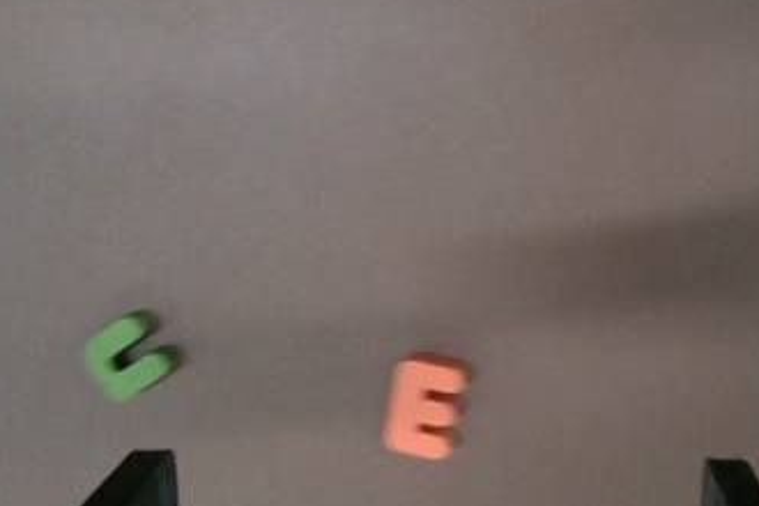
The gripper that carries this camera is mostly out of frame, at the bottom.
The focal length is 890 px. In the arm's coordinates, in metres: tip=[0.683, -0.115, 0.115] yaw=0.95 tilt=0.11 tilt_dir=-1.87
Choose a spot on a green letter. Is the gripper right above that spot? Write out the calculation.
Green letter: at (109, 355)
Going straight down, the gripper lands at: (505, 314)
Error right in the image: about -0.132 m
Error up in the image: about -0.016 m
Image right, in the arm's axes = (cos(yaw), sin(yaw)) = (cos(0.95), sin(0.95)) = (0.582, 0.813)
Image up, in the arm's axes = (-sin(yaw), cos(yaw)) = (-0.813, 0.582)
Move = error right * image right + error up * image up = -0.132 * (0.582, 0.813) + (-0.016) * (-0.813, 0.582) = (-0.064, -0.117) m
Goal = tip + move = (0.683, -0.115) + (-0.064, -0.117) = (0.619, -0.232) m
Length of the move = sqrt((-0.064)^2 + (-0.117)^2) = 0.133 m
Lined up (within 0.02 m)? 0.133 >= 0.02, so no
